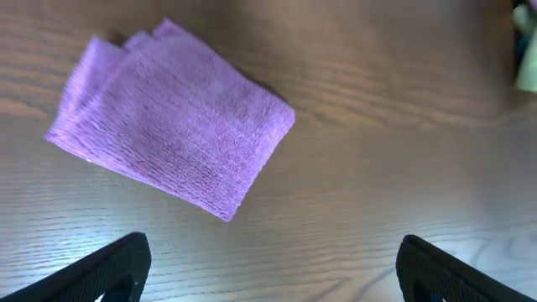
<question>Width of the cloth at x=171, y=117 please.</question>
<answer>around 15.8cm</answer>
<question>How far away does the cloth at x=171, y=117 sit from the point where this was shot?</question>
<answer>around 20.4cm</answer>
